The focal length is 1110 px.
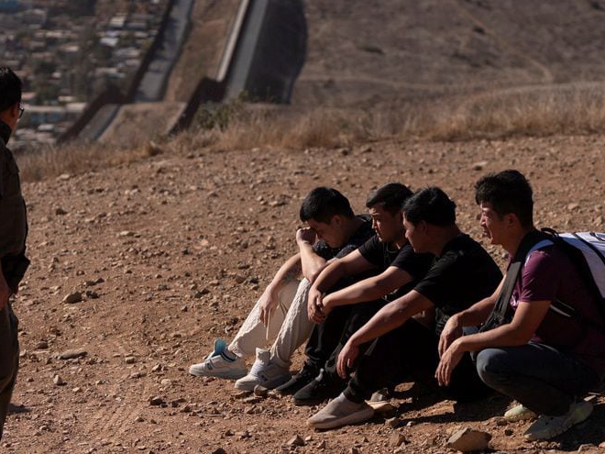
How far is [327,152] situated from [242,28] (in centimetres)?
3111

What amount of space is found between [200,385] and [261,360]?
464mm

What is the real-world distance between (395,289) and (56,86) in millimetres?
43215

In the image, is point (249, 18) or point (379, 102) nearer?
point (379, 102)

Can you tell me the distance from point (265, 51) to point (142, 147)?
27.6m

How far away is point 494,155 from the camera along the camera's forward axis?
37.9 feet

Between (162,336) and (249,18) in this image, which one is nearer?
(162,336)

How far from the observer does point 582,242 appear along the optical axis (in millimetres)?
4753

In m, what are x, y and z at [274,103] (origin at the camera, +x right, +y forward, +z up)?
(-0.69, 27.27, 3.04)

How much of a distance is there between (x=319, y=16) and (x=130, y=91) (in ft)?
33.6

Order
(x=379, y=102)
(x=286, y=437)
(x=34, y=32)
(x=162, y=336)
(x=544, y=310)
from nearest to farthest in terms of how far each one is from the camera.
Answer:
(x=544, y=310)
(x=286, y=437)
(x=162, y=336)
(x=379, y=102)
(x=34, y=32)

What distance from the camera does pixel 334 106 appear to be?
2744 centimetres

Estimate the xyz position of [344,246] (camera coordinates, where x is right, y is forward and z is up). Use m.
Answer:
(0.23, 6.05, -0.11)

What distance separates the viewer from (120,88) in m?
40.6

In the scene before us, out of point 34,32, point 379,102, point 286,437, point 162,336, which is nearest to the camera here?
point 286,437

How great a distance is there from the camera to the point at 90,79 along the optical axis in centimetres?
4780

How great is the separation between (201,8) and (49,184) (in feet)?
131

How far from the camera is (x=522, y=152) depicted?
1155cm

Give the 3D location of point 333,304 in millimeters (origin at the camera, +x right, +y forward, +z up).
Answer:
(154, 5554, -386)

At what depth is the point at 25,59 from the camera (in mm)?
51987

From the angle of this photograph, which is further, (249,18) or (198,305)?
(249,18)

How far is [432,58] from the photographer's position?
4253 centimetres

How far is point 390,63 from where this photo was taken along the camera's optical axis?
4197 cm
